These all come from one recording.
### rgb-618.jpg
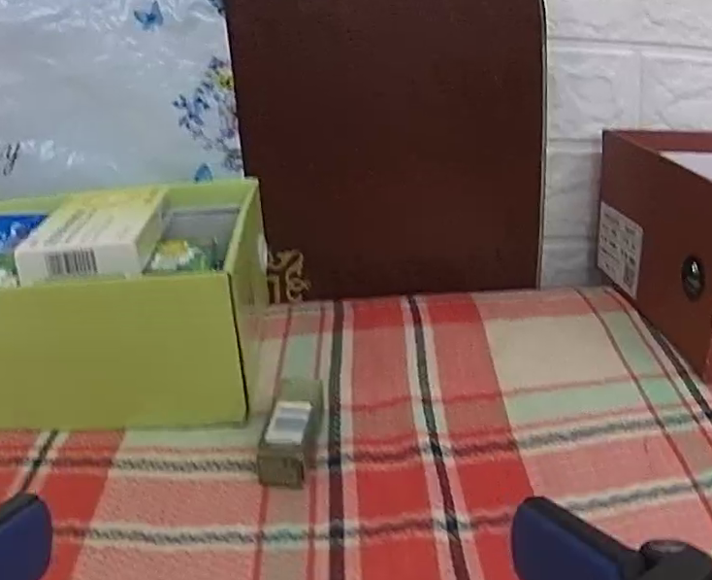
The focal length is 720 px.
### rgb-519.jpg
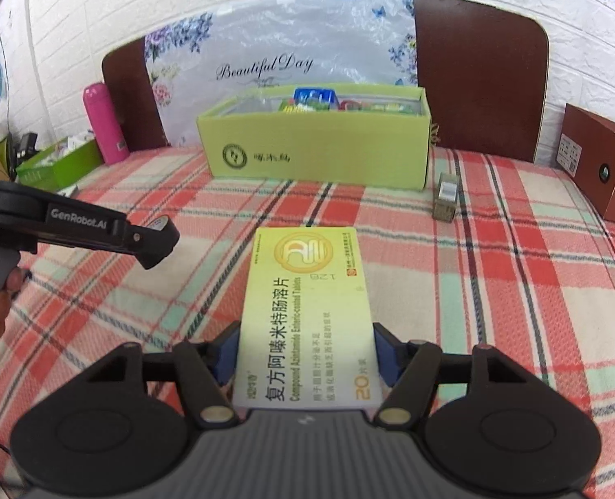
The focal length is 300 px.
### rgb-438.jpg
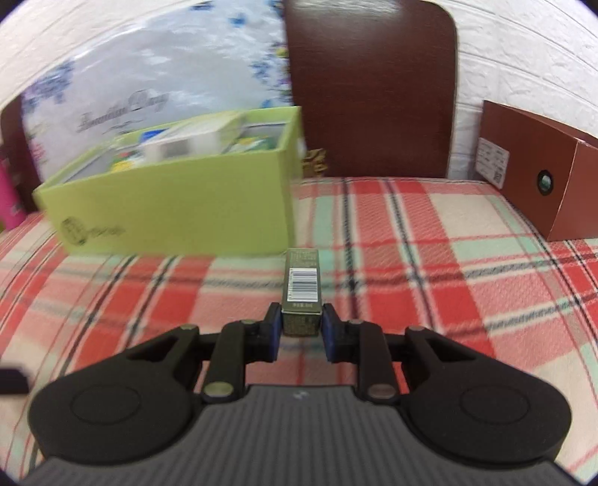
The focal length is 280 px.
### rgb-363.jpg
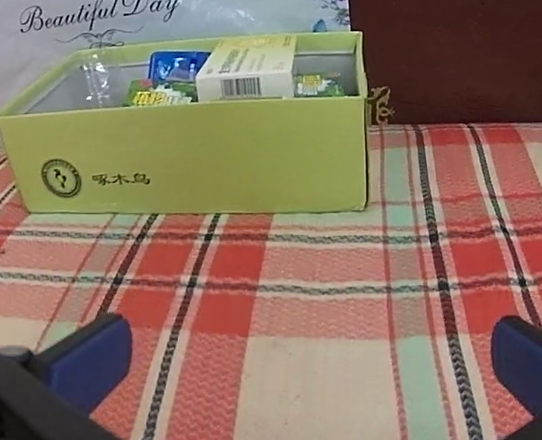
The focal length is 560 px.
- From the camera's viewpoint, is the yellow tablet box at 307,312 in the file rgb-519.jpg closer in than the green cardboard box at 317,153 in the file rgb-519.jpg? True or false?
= true
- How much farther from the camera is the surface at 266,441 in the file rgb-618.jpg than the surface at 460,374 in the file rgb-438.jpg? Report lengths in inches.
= 10.6
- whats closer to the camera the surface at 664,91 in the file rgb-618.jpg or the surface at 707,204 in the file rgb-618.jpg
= surface at 707,204 in the file rgb-618.jpg
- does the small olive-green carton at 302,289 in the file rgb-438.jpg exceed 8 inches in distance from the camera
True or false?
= false
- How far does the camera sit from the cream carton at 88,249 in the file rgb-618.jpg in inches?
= 13.4
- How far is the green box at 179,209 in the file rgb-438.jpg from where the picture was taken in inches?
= 7.7
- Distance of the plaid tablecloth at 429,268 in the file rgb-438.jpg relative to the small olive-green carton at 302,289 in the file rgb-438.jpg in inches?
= 4.5
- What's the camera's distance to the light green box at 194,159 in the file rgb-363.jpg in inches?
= 15.2
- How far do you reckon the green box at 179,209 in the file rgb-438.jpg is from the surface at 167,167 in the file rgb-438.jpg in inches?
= 1.4
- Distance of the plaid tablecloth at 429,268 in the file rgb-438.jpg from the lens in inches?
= 7.8
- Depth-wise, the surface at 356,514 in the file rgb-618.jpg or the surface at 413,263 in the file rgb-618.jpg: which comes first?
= surface at 356,514 in the file rgb-618.jpg
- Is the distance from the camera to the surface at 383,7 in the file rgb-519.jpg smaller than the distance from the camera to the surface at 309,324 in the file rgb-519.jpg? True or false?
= false
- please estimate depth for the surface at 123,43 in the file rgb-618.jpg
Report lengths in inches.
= 17.3
